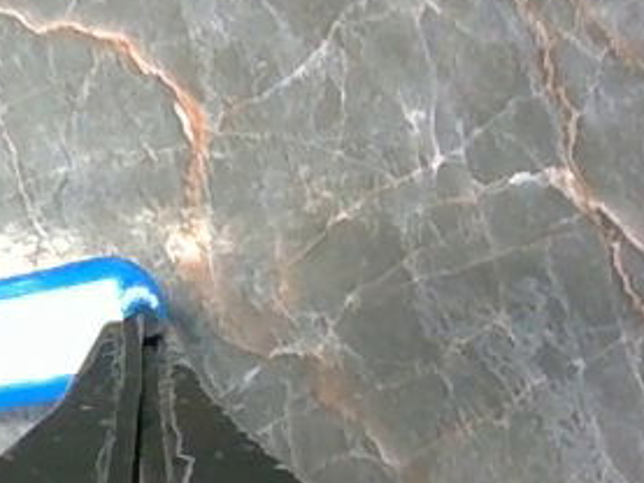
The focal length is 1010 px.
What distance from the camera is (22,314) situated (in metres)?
0.16

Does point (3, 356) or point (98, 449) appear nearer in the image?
point (98, 449)

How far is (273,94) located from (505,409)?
6.8 cm

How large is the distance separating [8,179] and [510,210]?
0.09 m

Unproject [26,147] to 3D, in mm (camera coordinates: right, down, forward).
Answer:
(-55, -18, 181)

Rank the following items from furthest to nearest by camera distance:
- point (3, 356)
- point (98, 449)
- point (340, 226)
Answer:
1. point (340, 226)
2. point (3, 356)
3. point (98, 449)

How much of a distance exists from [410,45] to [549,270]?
0.05 metres

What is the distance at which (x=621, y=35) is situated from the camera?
0.19 m

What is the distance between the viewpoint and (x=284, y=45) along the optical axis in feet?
0.61

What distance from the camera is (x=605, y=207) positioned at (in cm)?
17.9

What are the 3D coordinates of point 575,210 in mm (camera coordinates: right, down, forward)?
(42, -5, 179)

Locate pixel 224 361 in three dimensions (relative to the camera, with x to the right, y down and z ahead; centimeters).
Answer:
(-1.7, 2.0, 17.2)

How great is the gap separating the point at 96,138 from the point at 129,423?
0.09 meters

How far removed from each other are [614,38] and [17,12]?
10.9 cm

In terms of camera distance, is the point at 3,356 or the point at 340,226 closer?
the point at 3,356

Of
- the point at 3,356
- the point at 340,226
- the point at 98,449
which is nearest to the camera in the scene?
the point at 98,449

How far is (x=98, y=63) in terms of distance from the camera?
0.607 feet

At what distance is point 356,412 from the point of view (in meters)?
0.17

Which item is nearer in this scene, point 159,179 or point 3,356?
point 3,356

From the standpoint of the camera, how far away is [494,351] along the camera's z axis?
6.83 inches

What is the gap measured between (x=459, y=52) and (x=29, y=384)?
0.313 ft

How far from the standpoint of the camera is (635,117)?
183 millimetres

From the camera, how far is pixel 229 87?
0.18 m
